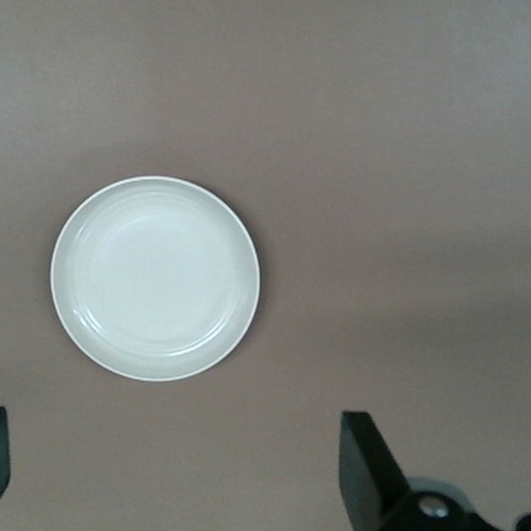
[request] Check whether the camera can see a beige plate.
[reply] yes
